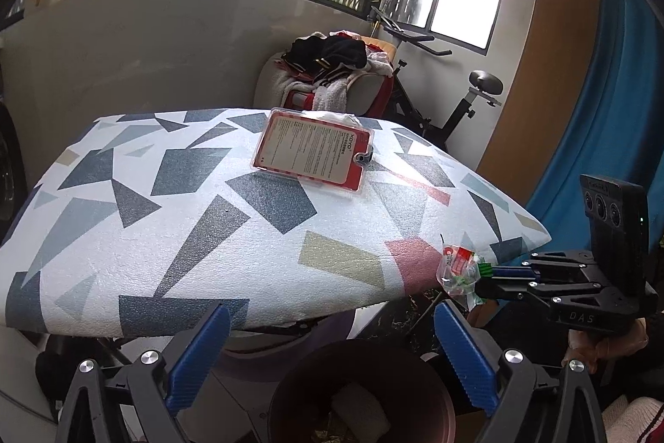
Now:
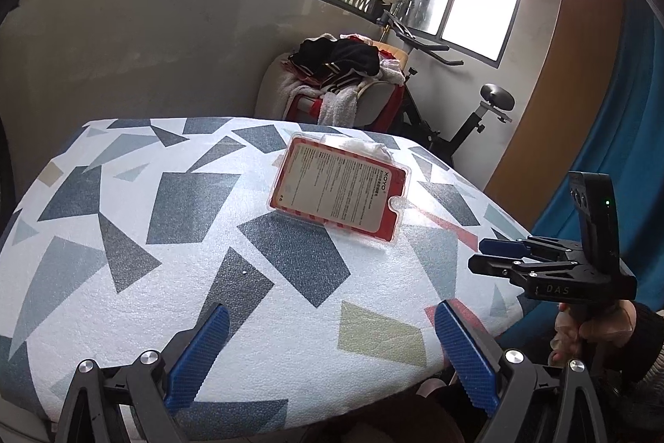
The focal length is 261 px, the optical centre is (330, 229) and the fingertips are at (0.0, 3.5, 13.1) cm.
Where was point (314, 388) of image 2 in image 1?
[274, 292]
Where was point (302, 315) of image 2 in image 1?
[270, 239]
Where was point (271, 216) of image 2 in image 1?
[254, 174]
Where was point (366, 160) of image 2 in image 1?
[333, 126]
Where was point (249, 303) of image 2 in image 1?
[228, 230]
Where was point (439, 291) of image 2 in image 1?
[401, 230]
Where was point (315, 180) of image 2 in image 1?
[291, 144]
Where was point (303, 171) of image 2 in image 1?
[280, 138]
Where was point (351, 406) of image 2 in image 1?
[308, 314]
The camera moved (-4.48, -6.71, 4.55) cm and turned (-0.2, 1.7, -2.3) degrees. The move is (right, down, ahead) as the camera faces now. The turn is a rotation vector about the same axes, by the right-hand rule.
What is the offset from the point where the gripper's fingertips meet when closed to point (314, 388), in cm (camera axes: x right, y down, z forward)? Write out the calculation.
Same point in image 1: (274, 292)
Lens distortion: too large to triangulate
Depth: about 16.7 cm
Right of the camera: about -1.1 cm
Down from the camera: about 11.8 cm
From the fingertips = (right, down, depth) - fingertips = (-1.1, 11.8, 16.7) - (0.0, 3.5, 13.1) = (-1.1, 8.3, 3.6) cm
Between the fingers? no
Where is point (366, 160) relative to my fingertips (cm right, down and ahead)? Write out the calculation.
Same point in image 1: (333, 126)
Lens distortion: small
Corrected for the turn = (333, 126) rotated by (0.2, -1.7, 2.3) degrees = (329, 125)
Parallax in x = 329 - 366 = -37 px
Pixels from centre = 329 - 330 = -1 px
Depth = (focal length * move right - pixels from centre * move ahead) / parallax = (261 * (-4.48) - (-1) * 4.55) / (-37) = (-1169.28 - (-4.55)) / (-37) = -1164.73 / (-37) = 31.5 cm
Right of the camera: about 4.5 cm
Down from the camera: about -8.6 cm
From the fingertips = (right, down, depth) - fingertips = (4.5, -8.6, 31.5) - (0.0, 3.5, 13.1) = (4.5, -12.1, 18.4) cm
Between the fingers? no
